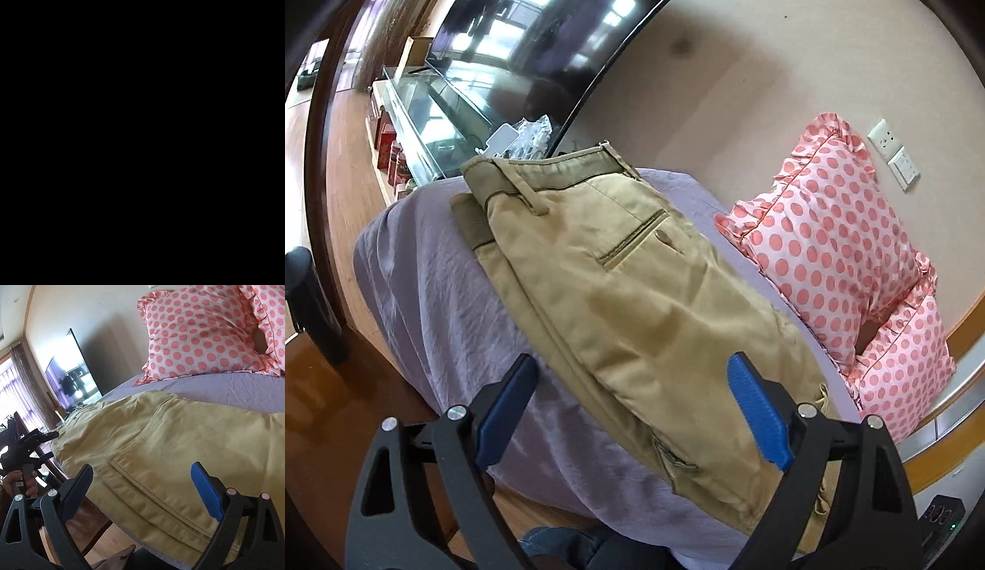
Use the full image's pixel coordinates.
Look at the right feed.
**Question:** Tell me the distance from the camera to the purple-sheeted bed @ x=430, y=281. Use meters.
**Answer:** Estimated at 0.118 meters.

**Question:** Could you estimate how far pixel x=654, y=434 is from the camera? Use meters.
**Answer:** About 0.100 meters.

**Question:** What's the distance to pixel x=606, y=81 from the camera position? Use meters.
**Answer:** Around 0.601 meters.

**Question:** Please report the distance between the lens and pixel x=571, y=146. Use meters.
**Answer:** It's about 0.719 meters away.

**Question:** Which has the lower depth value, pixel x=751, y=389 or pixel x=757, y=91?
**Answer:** Going with pixel x=751, y=389.

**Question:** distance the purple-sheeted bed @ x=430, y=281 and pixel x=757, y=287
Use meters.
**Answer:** 0.378 meters

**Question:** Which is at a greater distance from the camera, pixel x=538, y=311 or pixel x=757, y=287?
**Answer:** Pixel x=757, y=287, by depth.

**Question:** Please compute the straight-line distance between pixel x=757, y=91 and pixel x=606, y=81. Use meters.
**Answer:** It comes to 0.416 meters.

